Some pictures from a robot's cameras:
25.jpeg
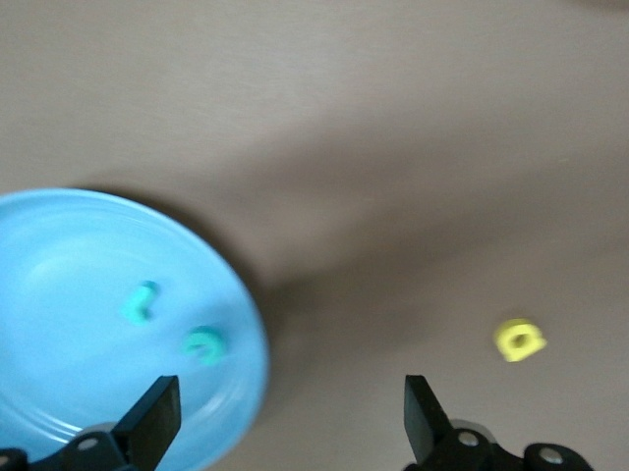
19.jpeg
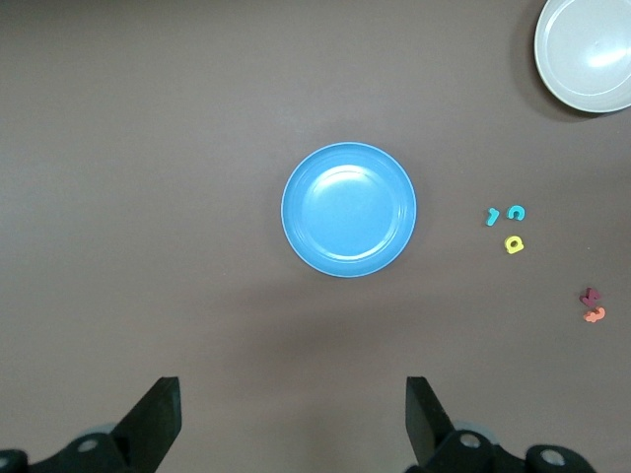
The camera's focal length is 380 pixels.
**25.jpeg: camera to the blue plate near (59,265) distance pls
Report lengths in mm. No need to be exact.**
The blue plate near (59,265) sits about 218 millimeters away.

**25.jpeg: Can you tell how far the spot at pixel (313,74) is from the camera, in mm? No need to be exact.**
Close to 200 millimeters.

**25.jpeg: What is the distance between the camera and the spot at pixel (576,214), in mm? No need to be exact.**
Its depth is about 229 millimeters.

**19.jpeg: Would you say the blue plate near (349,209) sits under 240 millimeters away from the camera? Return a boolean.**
False

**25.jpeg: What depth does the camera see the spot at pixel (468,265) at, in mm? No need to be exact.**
Maybe 236 millimeters.

